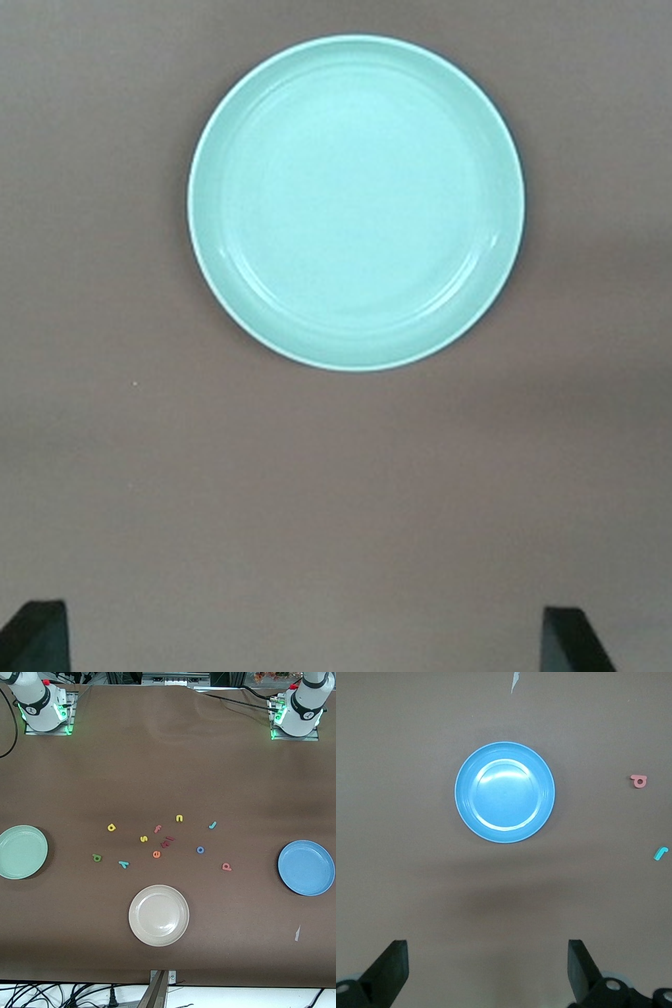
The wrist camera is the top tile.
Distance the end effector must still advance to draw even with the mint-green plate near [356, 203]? The mint-green plate near [356, 203]: 34.4 cm.
